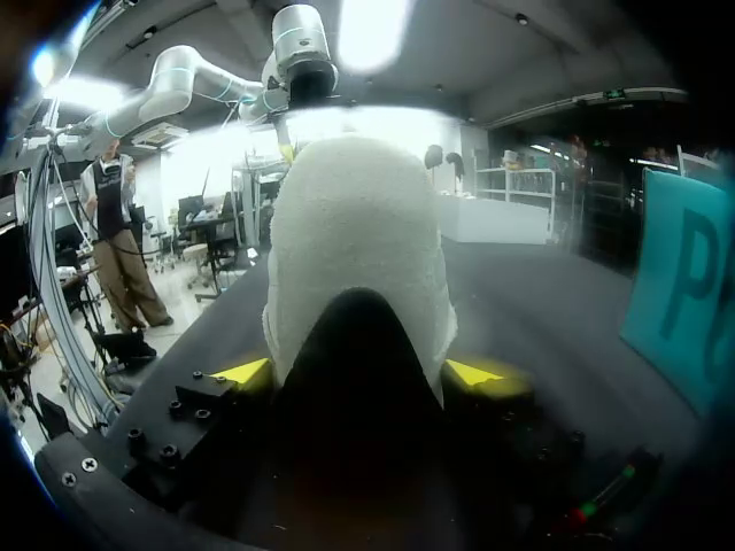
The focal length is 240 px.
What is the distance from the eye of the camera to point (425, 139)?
428.7cm

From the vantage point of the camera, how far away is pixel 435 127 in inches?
165.74

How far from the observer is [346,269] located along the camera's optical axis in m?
0.07

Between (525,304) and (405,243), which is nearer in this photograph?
(405,243)

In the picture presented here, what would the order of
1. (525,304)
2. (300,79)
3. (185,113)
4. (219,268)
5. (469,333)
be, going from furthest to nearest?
(185,113) > (219,268) > (300,79) > (525,304) > (469,333)

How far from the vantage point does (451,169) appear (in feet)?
14.72

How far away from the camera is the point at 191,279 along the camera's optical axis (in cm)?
262.3

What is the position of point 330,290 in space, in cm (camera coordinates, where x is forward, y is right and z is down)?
(7.5, -0.9, 0.4)

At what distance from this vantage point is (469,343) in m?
0.16

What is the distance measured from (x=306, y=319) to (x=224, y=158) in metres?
5.00

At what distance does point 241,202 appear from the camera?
197.8cm

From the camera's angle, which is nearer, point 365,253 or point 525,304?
point 365,253

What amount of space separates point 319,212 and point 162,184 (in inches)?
223.28

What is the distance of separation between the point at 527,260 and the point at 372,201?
416mm

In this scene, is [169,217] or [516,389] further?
[169,217]

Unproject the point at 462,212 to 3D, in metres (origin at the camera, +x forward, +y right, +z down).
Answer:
(0.475, 0.219, -0.140)

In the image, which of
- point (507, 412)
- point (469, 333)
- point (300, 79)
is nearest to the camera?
point (507, 412)

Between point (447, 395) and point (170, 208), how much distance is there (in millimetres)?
5572

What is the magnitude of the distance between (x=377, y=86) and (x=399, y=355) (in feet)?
17.54

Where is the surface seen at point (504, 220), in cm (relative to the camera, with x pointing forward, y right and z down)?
(48.4, 33.8, -13.4)

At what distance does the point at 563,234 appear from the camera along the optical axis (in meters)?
2.51

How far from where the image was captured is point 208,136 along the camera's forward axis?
3499 mm

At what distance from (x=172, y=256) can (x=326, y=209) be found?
5016 millimetres
